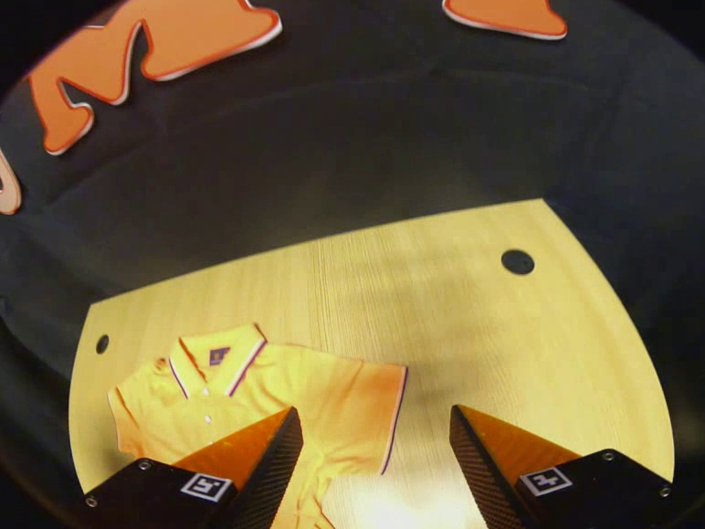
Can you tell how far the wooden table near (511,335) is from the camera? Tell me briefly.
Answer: About 31.7 cm from the camera.
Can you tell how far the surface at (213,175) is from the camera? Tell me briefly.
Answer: About 34.8 cm from the camera.
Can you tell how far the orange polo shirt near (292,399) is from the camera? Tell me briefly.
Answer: About 32.2 cm from the camera.
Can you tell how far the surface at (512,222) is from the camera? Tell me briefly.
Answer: About 44.7 cm from the camera.
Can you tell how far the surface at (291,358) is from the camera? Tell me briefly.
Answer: About 36.4 cm from the camera.
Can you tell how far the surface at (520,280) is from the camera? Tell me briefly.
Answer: About 36.9 cm from the camera.
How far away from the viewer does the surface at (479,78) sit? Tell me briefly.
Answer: Its depth is about 25.3 cm.
